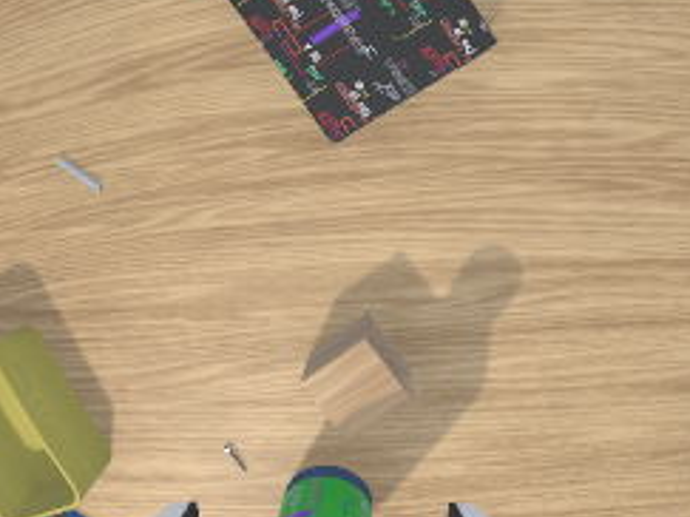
The cube at (359, 379): less than 19 cm from camera? Answer: no
camera to the bin at (7, 438) distance pls Answer: 41.7 cm
Depth to the spot at pixel (501, 498), please. Answer: 39.7 cm
Give the depth of the spot at pixel (472, 9) relative to the camera. Answer: 26.0 cm
How far away from the viewer does the spot at pixel (157, 271) sit? Answer: 37.6 cm
At what distance from the camera does the spot at pixel (171, 271) appear? Answer: 37.5 cm
I'd like the distance from the camera to the spot at pixel (504, 501). Answer: 39.8 cm
